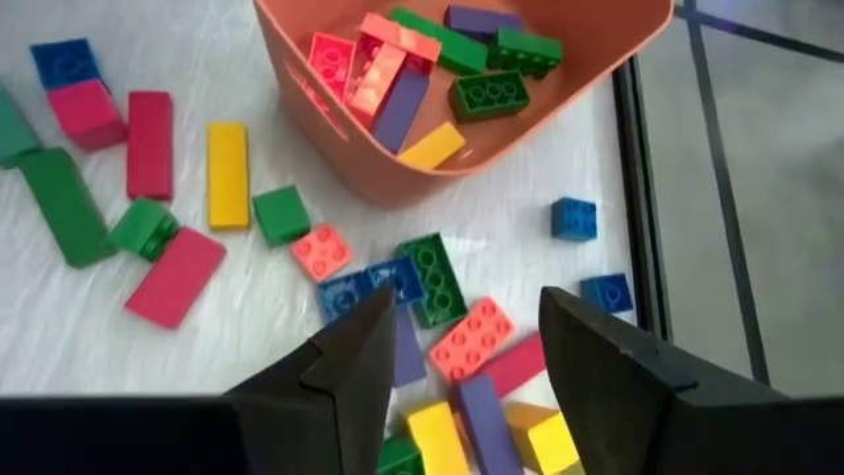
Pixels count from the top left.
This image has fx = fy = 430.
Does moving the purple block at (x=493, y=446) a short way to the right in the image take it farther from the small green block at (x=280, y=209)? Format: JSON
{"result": "yes"}
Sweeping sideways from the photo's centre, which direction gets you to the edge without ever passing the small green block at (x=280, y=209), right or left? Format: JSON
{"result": "right"}
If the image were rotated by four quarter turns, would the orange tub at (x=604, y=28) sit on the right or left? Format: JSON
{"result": "right"}
